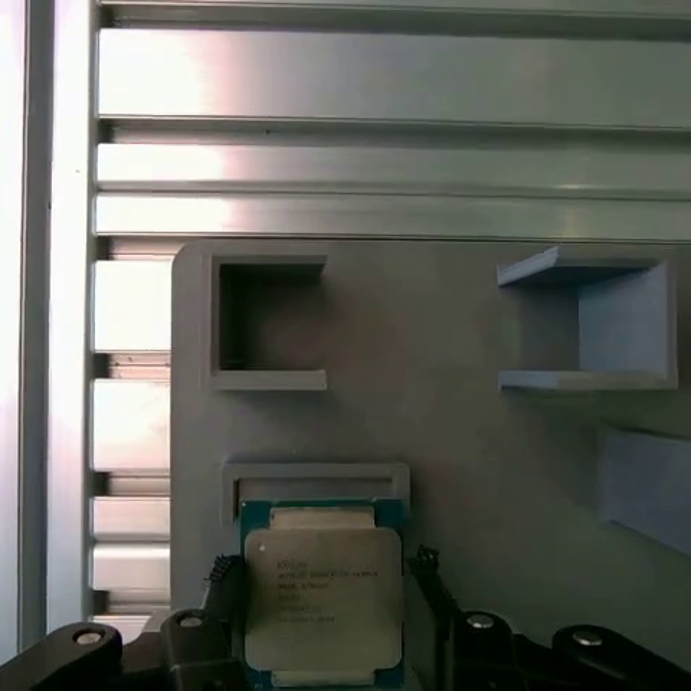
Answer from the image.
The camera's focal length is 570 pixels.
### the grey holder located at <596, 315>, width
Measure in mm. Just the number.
47

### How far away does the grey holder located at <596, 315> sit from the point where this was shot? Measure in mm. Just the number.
175

